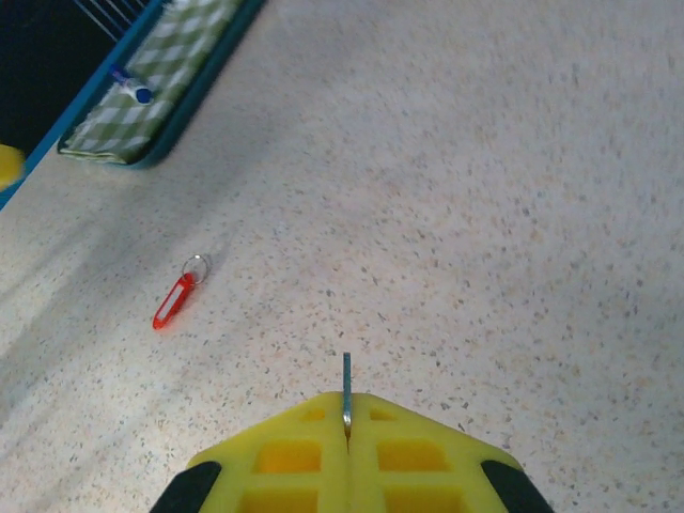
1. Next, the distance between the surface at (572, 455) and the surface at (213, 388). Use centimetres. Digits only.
20.3
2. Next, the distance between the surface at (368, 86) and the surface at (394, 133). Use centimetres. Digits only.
6.2
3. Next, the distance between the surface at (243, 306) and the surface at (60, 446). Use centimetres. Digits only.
17.6
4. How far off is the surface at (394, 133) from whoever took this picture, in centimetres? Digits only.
29.8
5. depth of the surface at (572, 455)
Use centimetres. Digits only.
17.3
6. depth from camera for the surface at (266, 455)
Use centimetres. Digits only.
7.1
